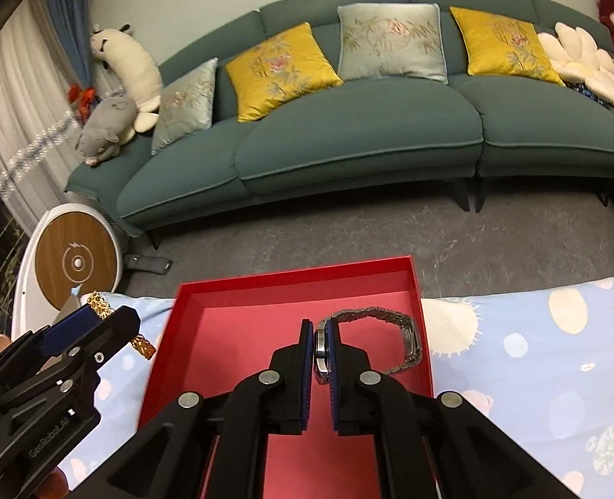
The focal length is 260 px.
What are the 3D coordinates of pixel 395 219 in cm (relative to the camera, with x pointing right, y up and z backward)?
(29.8, 10.3, -84.6)

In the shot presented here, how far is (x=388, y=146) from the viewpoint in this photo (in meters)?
0.59

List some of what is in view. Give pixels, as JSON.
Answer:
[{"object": "silver metal link-bracelet watch", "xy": [398, 326]}]

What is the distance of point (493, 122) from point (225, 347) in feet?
2.43

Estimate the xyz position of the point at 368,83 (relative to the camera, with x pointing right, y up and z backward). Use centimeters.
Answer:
(20.7, 58.6, -77.0)

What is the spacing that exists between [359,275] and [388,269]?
0.03 metres

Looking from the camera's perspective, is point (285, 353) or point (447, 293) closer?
point (285, 353)

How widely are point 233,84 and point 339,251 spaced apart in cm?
85.0

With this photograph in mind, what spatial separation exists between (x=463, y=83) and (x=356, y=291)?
84.2 cm

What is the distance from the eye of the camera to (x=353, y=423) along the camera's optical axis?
6.3cm

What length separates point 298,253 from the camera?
0.89 metres

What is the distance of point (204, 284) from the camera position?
0.26 meters

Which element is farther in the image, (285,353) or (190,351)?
(190,351)

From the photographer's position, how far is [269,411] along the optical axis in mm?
67

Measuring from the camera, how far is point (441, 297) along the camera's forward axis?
0.61m

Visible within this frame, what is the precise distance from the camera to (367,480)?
13.2cm

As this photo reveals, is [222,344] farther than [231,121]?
No

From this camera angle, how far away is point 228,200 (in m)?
0.84
